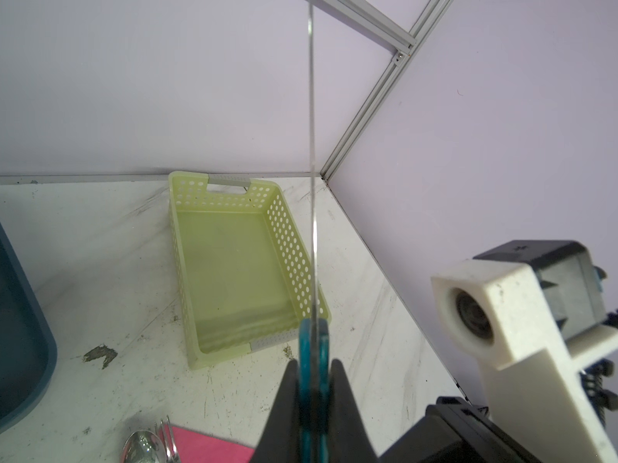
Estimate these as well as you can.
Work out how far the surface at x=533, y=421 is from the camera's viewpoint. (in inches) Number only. 3.8
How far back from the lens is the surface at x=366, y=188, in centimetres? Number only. 76.3
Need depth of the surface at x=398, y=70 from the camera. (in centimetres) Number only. 62.6
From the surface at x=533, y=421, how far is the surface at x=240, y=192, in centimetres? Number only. 55.0
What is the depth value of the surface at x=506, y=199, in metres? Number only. 0.517
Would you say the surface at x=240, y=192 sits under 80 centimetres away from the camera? Yes.
